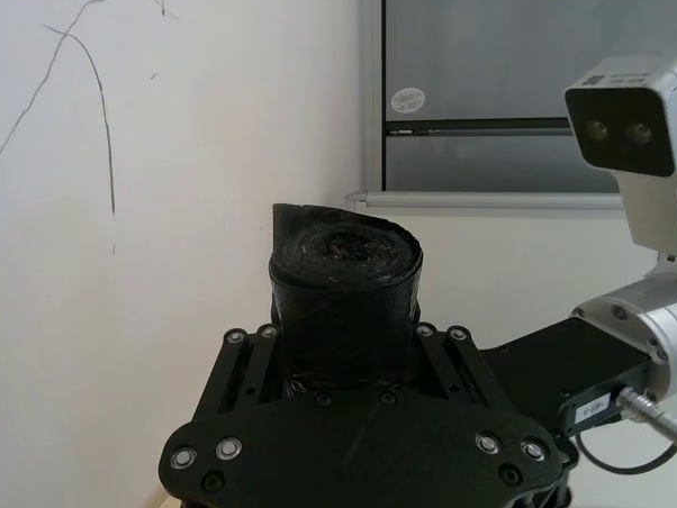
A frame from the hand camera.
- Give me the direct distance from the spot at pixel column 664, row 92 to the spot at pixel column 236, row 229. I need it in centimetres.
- 38.9cm
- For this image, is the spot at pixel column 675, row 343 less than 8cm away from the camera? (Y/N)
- N
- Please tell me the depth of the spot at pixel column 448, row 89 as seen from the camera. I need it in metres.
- 1.018m
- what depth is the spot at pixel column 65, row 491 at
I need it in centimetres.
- 28.5cm
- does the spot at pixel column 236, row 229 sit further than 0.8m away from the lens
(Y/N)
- N
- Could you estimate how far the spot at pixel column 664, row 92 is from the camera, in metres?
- 0.155m
